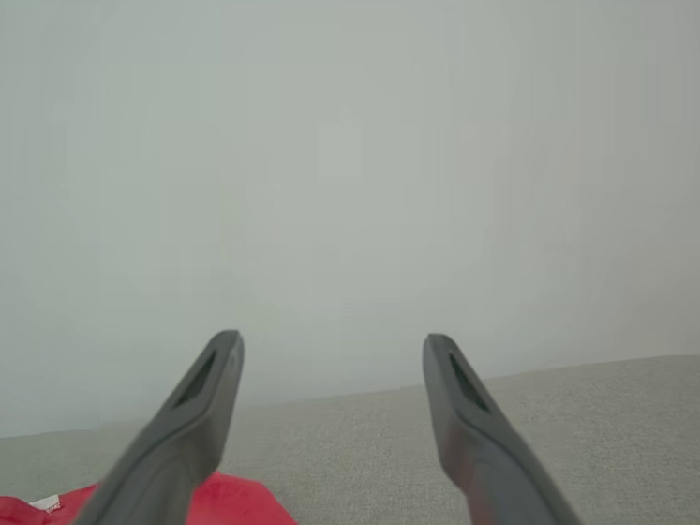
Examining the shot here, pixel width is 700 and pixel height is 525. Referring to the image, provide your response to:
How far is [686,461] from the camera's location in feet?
0.990

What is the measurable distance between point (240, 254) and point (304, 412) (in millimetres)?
319

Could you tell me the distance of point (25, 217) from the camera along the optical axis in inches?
28.93

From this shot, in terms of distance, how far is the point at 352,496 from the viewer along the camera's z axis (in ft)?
1.062

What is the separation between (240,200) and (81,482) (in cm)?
41.4

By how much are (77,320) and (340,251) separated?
48.0cm

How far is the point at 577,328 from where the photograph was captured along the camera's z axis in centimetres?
67.6

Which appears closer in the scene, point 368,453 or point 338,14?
point 368,453

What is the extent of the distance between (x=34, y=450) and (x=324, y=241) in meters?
0.445

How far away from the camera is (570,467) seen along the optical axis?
0.315 metres

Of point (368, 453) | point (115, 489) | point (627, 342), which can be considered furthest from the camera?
point (627, 342)

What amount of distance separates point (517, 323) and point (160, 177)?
577mm

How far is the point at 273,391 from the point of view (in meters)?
0.765

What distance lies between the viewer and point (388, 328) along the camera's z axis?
2.327ft

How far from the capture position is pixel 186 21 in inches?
24.71

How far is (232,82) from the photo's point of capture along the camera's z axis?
64.1 centimetres

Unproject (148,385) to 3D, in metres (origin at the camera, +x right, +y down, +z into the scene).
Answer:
(-0.356, 0.218, 0.793)

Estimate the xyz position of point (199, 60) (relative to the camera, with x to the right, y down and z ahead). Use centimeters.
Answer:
(-21.0, -28.0, 63.9)

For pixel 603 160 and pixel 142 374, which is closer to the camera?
pixel 603 160

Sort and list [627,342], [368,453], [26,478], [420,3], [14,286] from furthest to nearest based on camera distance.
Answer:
1. [14,286]
2. [627,342]
3. [420,3]
4. [26,478]
5. [368,453]

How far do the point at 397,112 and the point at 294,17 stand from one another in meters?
0.183

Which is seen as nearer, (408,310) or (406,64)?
(406,64)

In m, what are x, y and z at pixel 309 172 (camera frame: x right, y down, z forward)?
(-0.058, -0.128, 0.661)
